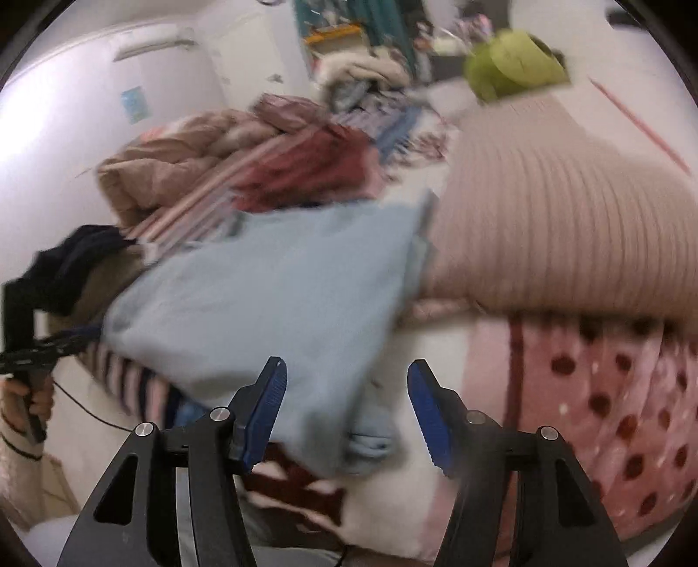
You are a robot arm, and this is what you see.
* **far object the spot at pixel (476, 336) vs the spot at pixel (259, 414):** the spot at pixel (476, 336)
* **the spot at pixel (497, 403) depth (from camera):** 5.3 inches
* **camera depth of the spot at pixel (434, 387):** 3.7 inches
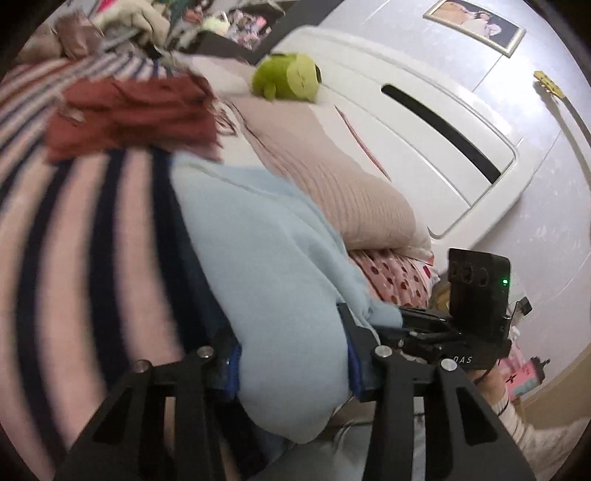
* **far object the spot at pixel (427, 214) vs the spot at pixel (153, 370):** the spot at pixel (427, 214)
* **the spot at pixel (171, 256) depth (from camera):** 6.8 inches
* **camera depth of the spot at pixel (421, 168):** 23.8 inches
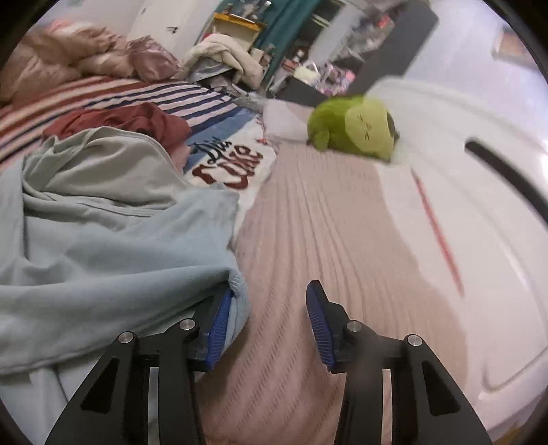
* **far object the spot at pixel (153, 152) vs the spot at pixel (177, 290):** the spot at pixel (153, 152)
* **the spot at pixel (254, 114) depth (from camera):** 33.9 inches
* **camera depth of the spot at pixel (202, 75):** 48.9 inches
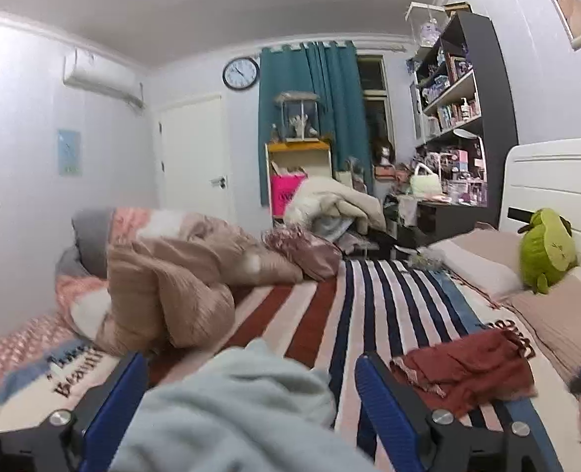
* **far object the spot at pixel (338, 137) vs the spot at pixel (482, 150):** the spot at pixel (338, 137)
* **the spot at pixel (347, 240) depth (from camera):** 80.1 inches
* **camera depth of the spot at pixel (78, 249):** 36.4 inches
